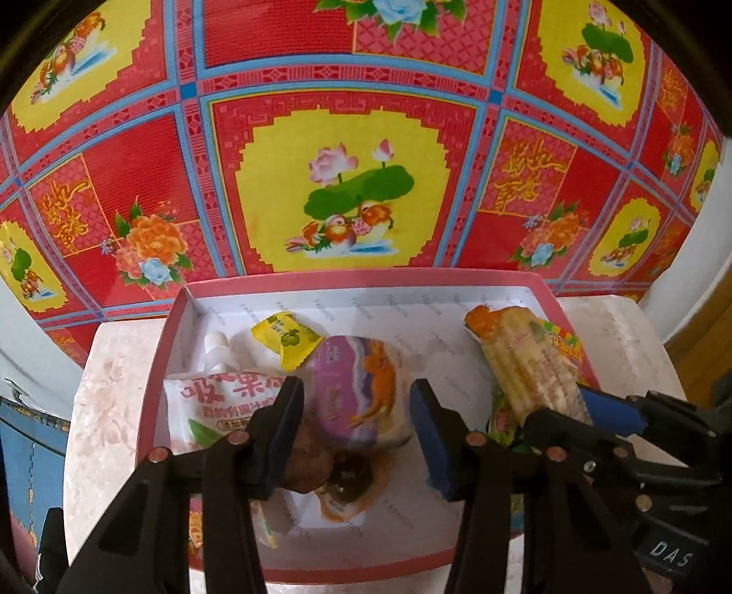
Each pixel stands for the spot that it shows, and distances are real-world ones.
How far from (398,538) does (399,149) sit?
0.659ft

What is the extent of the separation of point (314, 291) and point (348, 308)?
28 mm

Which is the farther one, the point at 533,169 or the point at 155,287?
the point at 155,287

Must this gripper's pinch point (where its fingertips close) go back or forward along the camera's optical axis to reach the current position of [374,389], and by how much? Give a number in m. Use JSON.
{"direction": "back", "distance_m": 0.019}

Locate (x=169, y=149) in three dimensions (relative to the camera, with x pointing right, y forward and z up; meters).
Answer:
(-0.091, 0.098, 0.080)

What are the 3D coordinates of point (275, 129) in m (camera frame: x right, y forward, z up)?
(-0.037, 0.106, 0.084)

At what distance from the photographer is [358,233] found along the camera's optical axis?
6.41 inches

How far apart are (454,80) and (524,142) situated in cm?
5.8

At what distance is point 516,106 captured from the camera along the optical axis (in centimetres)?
10.0

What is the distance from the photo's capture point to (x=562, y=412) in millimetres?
96

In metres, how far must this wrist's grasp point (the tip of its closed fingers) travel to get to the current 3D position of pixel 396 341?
0.065

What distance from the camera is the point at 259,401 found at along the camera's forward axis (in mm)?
120

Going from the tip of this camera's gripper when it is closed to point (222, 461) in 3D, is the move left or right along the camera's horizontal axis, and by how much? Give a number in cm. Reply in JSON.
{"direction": "left", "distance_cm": 3.7}

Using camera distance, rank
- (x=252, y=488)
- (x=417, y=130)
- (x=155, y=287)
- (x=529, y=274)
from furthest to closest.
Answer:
(x=529, y=274)
(x=155, y=287)
(x=417, y=130)
(x=252, y=488)

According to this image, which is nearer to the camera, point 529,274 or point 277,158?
point 277,158

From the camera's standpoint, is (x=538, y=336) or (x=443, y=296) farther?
(x=443, y=296)

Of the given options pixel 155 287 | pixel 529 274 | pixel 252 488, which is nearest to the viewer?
pixel 252 488

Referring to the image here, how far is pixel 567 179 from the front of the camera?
13.5 cm

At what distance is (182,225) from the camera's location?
0.135 meters

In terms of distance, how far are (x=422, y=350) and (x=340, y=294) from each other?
0.069 m

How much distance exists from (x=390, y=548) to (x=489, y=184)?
212mm

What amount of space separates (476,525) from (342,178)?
15.0cm

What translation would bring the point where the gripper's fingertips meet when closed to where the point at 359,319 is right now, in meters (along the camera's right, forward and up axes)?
(0.004, 0.066, 0.029)

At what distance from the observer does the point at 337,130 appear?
0.112m

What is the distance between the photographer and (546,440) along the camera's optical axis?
90 millimetres

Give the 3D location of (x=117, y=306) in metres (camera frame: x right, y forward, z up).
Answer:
(-0.196, 0.170, 0.004)

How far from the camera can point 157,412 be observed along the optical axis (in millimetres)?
122
